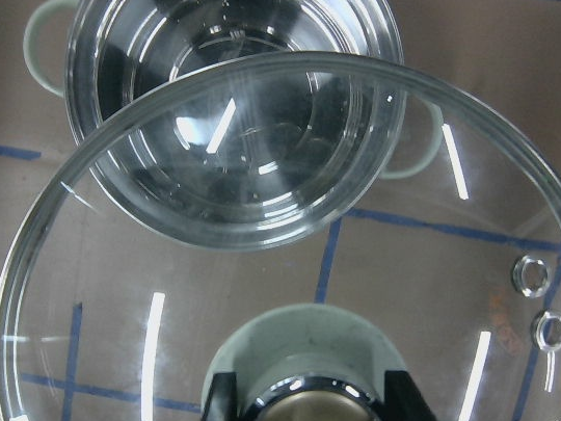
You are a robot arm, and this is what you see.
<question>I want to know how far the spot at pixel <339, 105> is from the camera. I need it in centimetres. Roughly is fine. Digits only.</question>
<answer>38</answer>
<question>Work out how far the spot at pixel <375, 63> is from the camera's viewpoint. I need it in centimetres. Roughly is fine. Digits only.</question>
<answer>19</answer>
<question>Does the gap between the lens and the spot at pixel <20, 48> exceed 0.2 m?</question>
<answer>yes</answer>
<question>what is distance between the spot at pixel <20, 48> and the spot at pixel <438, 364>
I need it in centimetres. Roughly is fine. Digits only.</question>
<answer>53</answer>
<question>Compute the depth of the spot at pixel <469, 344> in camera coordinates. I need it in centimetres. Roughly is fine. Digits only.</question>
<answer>51</answer>
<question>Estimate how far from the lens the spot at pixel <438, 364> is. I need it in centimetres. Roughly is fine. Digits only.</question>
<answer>51</answer>
